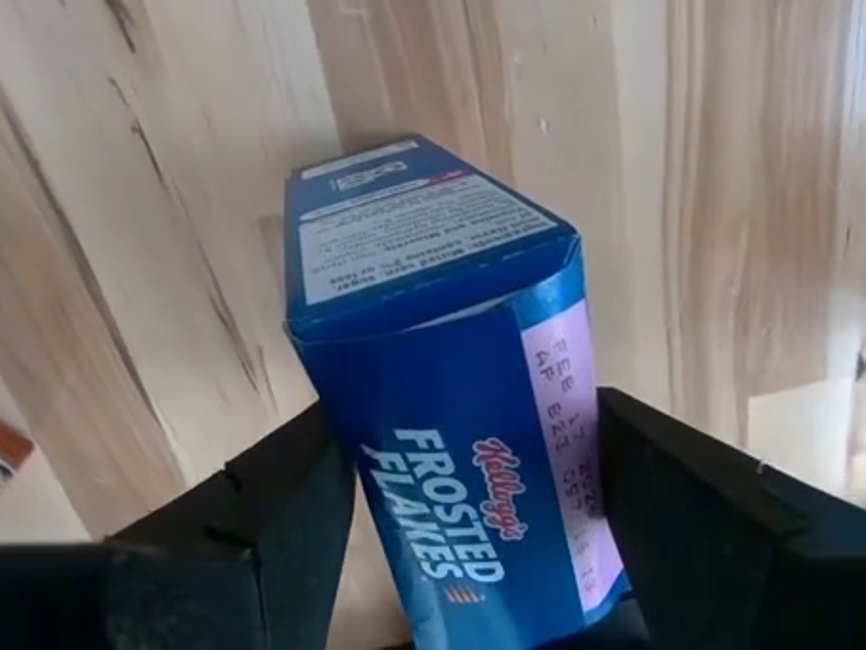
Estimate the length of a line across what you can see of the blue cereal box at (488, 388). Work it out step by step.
Real size ≈ 3.9 cm
Opposite edges: (327, 410), (593, 375)
Apparent size = √((593 − 327)² + (410 − 375)²) = 268 px
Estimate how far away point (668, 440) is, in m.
0.081
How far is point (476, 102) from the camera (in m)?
0.192
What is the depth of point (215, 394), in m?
0.222
